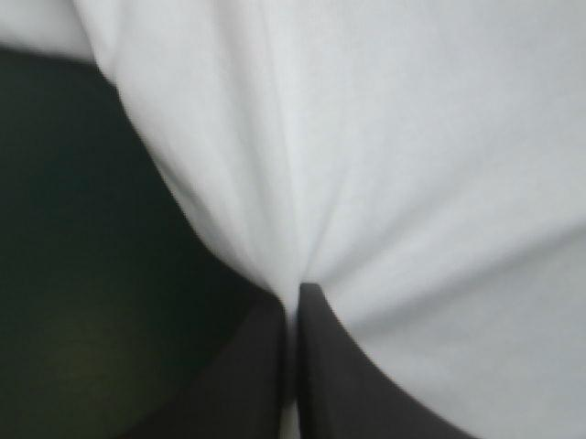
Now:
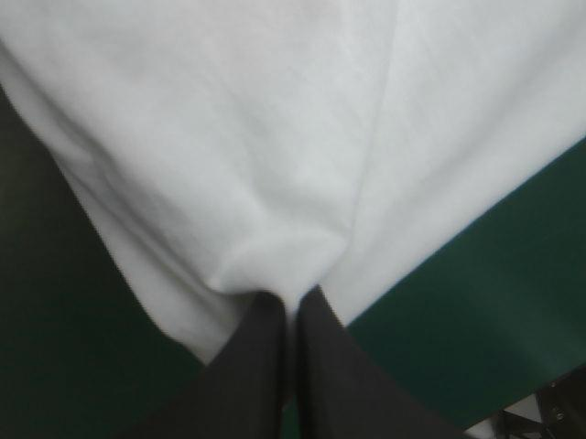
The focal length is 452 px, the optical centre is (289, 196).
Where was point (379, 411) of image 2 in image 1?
on the gripper
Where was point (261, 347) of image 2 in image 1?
on the gripper
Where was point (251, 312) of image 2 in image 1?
on the gripper
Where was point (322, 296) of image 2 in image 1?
on the gripper
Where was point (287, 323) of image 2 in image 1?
on the gripper
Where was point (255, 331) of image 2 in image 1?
on the gripper
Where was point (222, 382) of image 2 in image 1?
on the gripper
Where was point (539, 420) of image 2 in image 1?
out of view
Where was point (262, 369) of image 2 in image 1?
on the gripper
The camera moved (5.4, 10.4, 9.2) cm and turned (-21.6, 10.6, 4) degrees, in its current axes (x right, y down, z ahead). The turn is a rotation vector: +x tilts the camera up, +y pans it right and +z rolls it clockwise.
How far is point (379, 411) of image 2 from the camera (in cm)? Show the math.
Same point in image 1: it moves with the camera, so can't triangulate
Depth by eye ≈ 6.5 cm
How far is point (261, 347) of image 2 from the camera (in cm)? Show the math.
Same point in image 1: it moves with the camera, so can't triangulate
Depth by eye ≈ 8.5 cm
